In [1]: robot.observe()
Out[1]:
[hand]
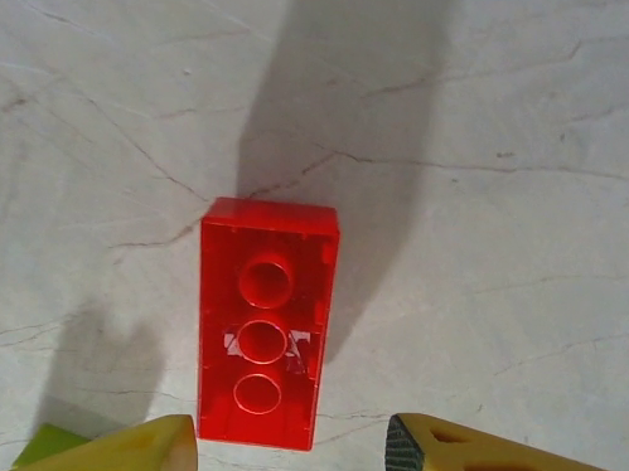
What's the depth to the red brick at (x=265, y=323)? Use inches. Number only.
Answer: 4.6
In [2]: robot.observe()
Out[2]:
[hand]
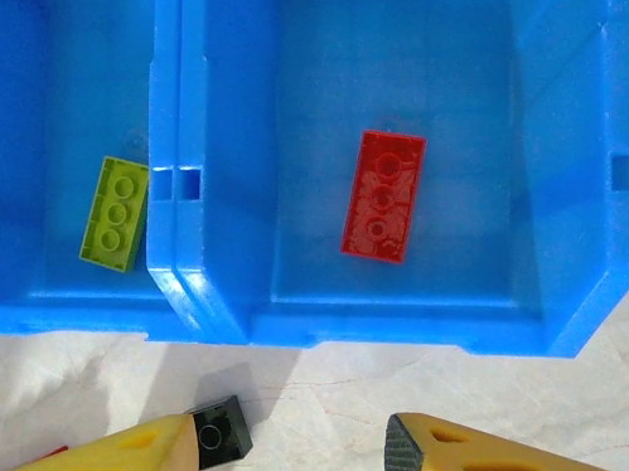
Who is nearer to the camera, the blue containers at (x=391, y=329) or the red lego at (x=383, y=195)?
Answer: blue containers
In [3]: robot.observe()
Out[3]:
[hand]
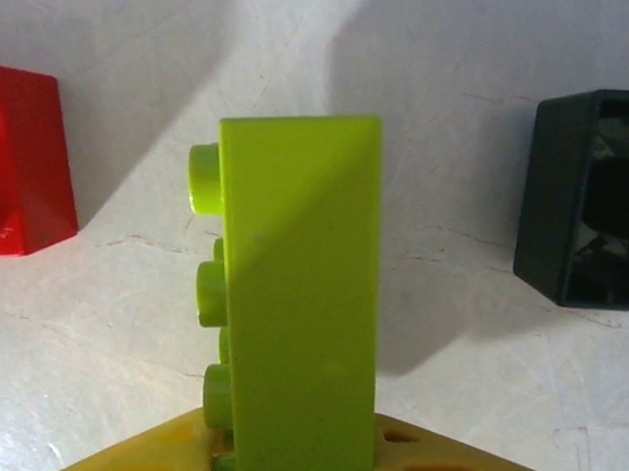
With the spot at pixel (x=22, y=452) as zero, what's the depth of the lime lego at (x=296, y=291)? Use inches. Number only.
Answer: -2.0
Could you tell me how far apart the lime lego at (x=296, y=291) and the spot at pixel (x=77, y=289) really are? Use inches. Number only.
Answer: 2.5
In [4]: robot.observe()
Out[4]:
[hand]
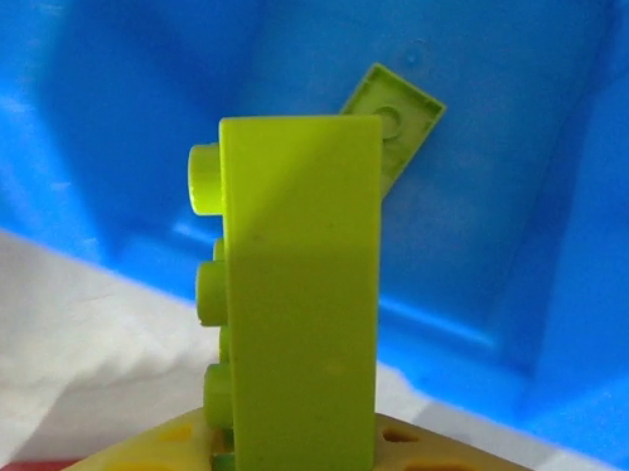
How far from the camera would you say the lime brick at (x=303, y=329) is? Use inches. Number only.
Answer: 2.5
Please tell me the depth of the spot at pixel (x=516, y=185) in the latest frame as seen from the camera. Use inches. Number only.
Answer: 7.6
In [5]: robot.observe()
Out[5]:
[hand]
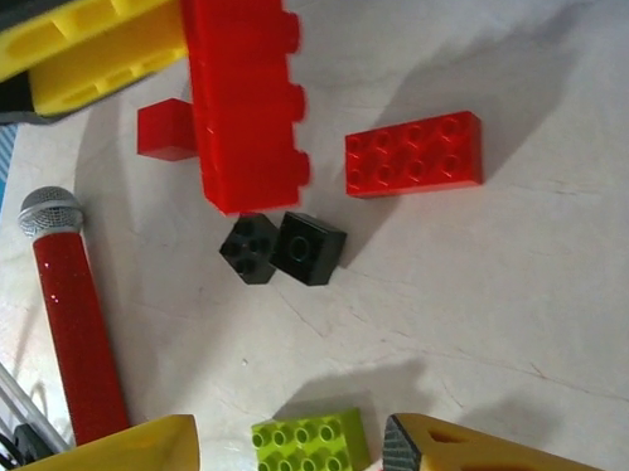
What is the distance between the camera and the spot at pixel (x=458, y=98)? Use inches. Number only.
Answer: 9.7
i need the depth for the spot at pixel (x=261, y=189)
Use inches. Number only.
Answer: 4.5
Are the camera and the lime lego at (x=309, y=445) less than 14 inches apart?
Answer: Yes.
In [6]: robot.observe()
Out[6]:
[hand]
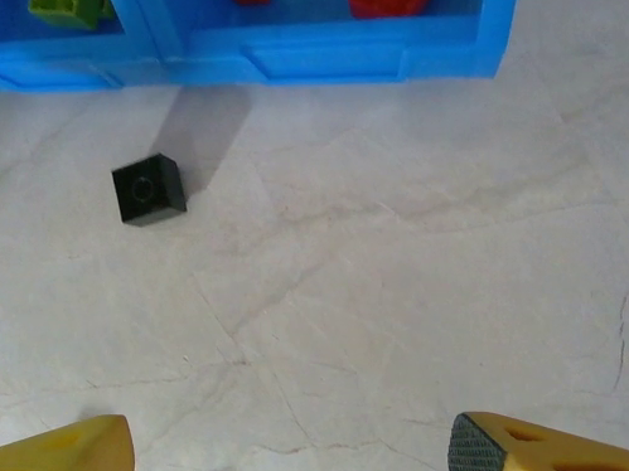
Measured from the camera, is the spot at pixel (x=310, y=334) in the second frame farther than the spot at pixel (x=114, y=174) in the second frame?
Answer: No.
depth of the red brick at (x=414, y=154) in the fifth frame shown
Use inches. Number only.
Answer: 9.3
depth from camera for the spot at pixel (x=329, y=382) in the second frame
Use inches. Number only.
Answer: 10.9
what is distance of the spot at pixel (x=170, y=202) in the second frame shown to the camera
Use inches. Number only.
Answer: 7.0
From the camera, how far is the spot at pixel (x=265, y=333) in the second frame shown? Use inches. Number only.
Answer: 8.9
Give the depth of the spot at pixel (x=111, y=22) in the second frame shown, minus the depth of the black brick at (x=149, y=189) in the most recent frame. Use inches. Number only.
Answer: 1.7
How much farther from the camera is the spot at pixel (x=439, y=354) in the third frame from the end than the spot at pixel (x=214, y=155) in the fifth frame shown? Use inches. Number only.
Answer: 1.2
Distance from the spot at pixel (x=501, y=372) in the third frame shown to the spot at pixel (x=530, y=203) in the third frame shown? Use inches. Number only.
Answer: 1.5
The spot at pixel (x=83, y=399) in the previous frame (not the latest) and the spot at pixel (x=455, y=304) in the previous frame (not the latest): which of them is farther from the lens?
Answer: spot at pixel (x=83, y=399) in the previous frame (not the latest)
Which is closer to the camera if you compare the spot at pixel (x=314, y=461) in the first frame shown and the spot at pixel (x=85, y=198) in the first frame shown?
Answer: spot at pixel (x=85, y=198) in the first frame shown
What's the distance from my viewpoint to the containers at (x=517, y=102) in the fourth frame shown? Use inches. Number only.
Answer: 7.8
